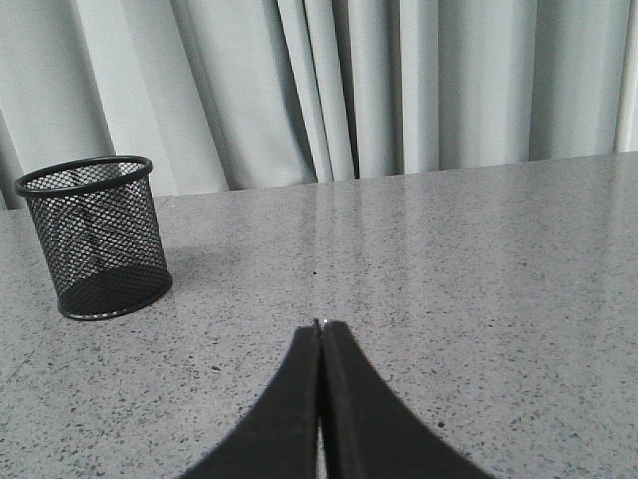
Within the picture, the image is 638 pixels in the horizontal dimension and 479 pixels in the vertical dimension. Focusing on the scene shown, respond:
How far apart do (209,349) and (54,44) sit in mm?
471

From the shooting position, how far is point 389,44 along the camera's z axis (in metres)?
0.589

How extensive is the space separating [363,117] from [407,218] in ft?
0.616

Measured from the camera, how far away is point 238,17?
1.882 feet

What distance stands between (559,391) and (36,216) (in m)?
0.325

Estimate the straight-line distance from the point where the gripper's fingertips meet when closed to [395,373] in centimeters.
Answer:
15.8

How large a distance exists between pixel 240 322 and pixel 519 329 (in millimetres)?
175

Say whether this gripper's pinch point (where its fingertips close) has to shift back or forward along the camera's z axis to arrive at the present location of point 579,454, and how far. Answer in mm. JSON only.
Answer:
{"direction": "forward", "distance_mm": 90}

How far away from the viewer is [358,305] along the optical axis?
332 millimetres

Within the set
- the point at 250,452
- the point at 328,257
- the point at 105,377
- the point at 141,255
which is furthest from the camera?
the point at 328,257

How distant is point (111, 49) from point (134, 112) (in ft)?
0.236

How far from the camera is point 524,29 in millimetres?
577

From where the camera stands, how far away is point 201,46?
58.9 centimetres

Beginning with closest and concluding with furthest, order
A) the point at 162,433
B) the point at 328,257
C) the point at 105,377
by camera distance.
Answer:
the point at 162,433
the point at 105,377
the point at 328,257

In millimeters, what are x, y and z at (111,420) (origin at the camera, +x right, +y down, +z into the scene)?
(-106, 96, 247)

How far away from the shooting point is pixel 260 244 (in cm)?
44.6

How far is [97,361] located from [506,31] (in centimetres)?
54.9

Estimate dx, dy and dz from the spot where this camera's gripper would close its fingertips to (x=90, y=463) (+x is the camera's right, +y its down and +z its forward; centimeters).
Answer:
(-10.6, 7.4, 10.5)

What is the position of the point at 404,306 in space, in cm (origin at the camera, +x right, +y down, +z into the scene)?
(5.5, 5.2, 32.6)

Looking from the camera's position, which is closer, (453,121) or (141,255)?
(141,255)

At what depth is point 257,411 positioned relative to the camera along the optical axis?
77 millimetres

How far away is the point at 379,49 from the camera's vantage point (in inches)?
22.85

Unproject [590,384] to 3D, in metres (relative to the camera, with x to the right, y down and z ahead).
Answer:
(0.133, 0.077, 0.245)

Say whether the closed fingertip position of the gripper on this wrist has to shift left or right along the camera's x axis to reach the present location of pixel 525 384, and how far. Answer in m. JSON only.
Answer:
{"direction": "right", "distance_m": 0.102}

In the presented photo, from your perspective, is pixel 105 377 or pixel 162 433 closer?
pixel 162 433

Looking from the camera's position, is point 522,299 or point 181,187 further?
point 181,187

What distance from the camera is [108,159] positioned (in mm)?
386
